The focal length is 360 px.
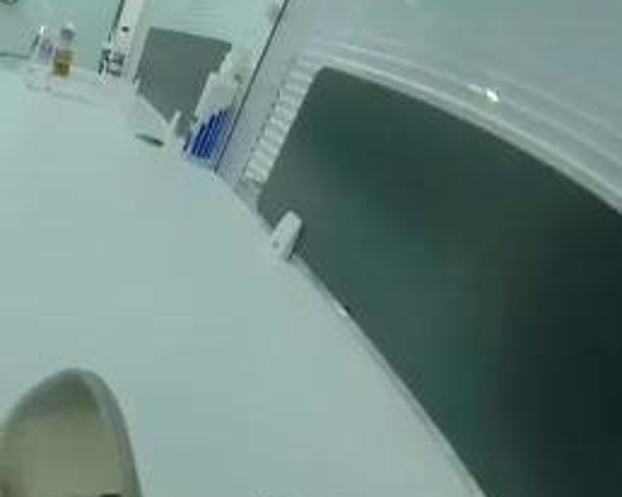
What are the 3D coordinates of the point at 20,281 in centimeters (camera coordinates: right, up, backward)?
(-23.1, -1.9, -23.1)

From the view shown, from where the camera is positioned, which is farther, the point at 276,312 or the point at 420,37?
the point at 420,37

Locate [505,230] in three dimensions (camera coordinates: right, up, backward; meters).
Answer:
(0.185, 0.021, -0.353)

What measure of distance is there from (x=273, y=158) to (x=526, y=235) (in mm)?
422

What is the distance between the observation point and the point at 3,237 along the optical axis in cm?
26.1

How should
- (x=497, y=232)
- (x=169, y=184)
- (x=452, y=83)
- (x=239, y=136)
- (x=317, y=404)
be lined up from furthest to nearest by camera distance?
1. (x=239, y=136)
2. (x=169, y=184)
3. (x=452, y=83)
4. (x=497, y=232)
5. (x=317, y=404)

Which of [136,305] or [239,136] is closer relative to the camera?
[136,305]

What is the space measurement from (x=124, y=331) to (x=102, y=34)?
9.223ft

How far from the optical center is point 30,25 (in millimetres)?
1925

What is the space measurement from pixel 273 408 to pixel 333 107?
0.423m

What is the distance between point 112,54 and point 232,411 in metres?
1.569

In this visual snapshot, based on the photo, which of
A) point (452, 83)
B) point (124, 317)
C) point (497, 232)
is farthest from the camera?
point (452, 83)

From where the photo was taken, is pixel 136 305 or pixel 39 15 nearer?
pixel 136 305

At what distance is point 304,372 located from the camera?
33.8cm

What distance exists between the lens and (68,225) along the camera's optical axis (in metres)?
0.334

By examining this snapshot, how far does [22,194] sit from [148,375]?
0.945ft

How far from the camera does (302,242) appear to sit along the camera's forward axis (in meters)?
0.537

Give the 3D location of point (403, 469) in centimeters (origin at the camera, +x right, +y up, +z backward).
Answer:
(9.3, -19.1, -29.9)

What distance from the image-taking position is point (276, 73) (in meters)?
0.684

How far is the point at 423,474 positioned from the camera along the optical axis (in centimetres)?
30.7

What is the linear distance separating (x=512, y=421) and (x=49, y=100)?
105.3 centimetres

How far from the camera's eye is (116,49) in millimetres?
1285

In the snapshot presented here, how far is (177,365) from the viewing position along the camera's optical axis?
255 millimetres
